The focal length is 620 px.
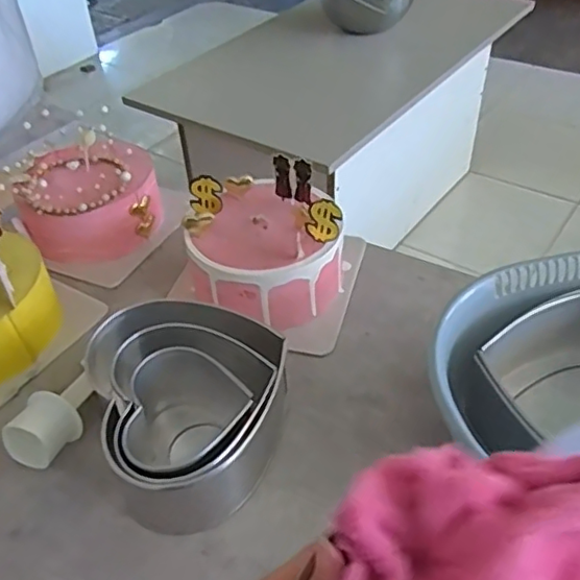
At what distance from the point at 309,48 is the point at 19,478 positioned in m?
1.153

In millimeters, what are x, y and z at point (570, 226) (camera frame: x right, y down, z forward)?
(713, -161, 1579)

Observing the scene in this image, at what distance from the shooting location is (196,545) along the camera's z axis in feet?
1.705

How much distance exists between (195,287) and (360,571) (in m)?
0.535

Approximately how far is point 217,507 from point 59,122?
86.5 centimetres

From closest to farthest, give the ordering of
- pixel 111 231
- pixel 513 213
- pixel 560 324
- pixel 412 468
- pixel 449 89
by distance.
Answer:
pixel 412 468 → pixel 560 324 → pixel 111 231 → pixel 449 89 → pixel 513 213

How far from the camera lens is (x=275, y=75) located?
4.644 ft

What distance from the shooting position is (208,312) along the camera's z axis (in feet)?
2.088

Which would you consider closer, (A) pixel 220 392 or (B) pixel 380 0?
(A) pixel 220 392

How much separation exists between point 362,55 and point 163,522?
119.7cm

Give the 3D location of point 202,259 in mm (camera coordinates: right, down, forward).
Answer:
(-91, -32, 647)

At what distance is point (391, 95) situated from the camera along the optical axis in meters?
1.452

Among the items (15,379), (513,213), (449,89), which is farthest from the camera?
(513,213)

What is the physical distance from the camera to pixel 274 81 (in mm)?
1419

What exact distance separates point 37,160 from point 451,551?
0.741m

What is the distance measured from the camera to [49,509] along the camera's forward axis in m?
0.548

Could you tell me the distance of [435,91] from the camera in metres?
1.274

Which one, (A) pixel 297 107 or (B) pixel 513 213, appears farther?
(B) pixel 513 213

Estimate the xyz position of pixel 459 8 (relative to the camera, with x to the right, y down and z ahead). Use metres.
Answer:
(0.372, -0.617, 1.362)

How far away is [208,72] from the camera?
1354mm

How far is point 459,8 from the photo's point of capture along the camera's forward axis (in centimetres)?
136.2

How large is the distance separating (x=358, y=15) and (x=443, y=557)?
4.464 feet
